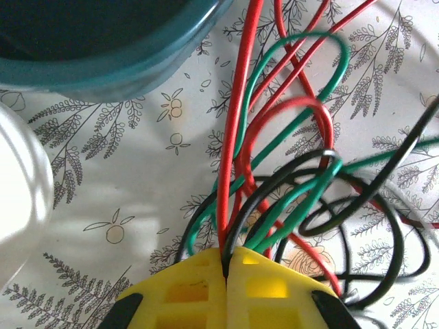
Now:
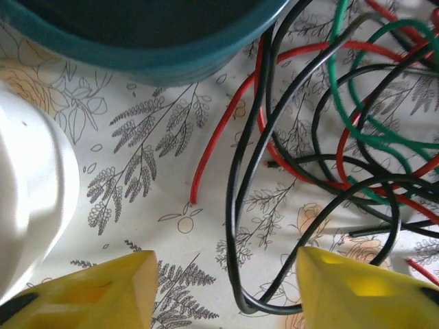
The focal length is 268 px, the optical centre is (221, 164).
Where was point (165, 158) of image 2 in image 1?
[93, 161]
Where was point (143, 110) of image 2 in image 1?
[67, 107]
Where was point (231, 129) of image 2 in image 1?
[166, 130]
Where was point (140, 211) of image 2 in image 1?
[62, 220]
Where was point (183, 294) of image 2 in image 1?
hidden
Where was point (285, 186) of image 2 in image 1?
hidden
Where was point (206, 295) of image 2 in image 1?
hidden
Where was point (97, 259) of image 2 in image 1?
[7, 277]
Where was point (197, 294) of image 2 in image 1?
hidden
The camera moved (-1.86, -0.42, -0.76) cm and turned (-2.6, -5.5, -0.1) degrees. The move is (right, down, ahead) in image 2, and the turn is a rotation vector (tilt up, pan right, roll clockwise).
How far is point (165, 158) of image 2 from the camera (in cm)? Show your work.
Same point in image 1: (93, 161)
Lens distortion: small
With the camera's turn undone = (93, 161) rotated by (2.6, 5.5, 0.1) degrees = (123, 149)
Shift in x = 123 - 165 = -42 px
Pixels from centre = 123 - 221 = -98 px
Depth = (focal length * move right - pixels from centre * move ahead) / shift = (268 * (-1.86) - (-98) * (-0.76)) / (-42) = (-498.48 - 74.48) / (-42) = -572.96 / (-42) = 13.6 cm
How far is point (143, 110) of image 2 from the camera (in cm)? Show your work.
Same point in image 1: (67, 107)
Lens distortion: small
With the camera's turn undone = (67, 107) rotated by (2.6, 5.5, 0.1) degrees = (98, 97)
Shift in x = 98 - 143 = -45 px
Pixels from centre = 98 - 221 = -123 px
Depth = (focal length * move right - pixels from centre * move ahead) / shift = (268 * (-1.86) - (-123) * (-0.76)) / (-45) = (-498.48 - 93.48) / (-45) = -591.96 / (-45) = 13.2 cm
